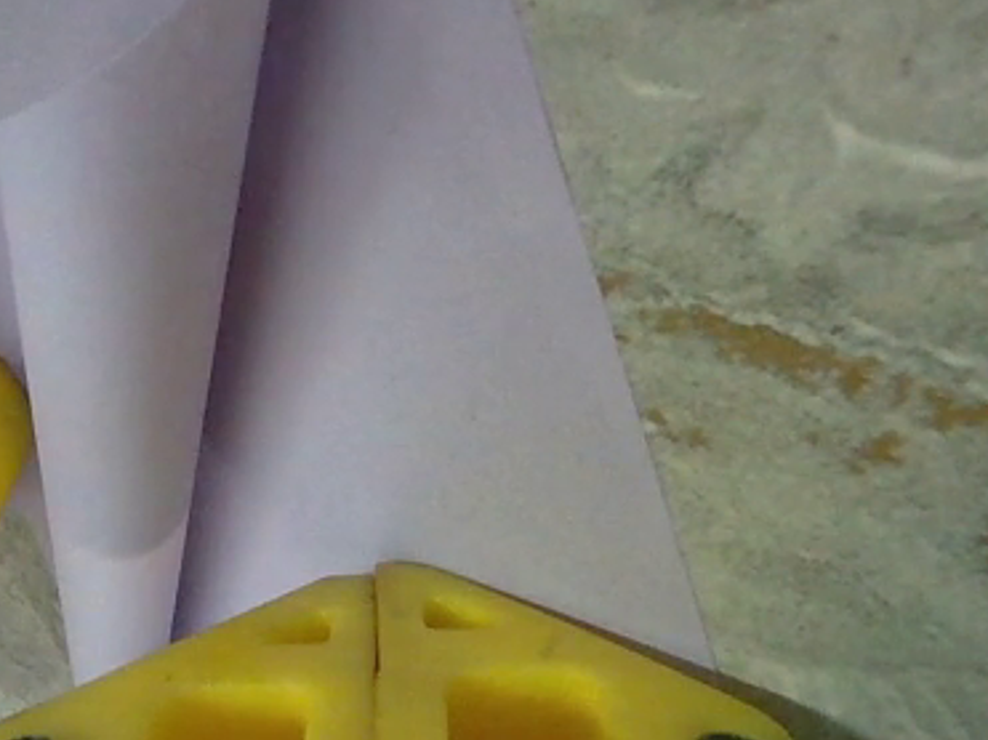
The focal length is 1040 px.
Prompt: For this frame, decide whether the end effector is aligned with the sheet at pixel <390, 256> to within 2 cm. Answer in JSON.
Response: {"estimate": false}

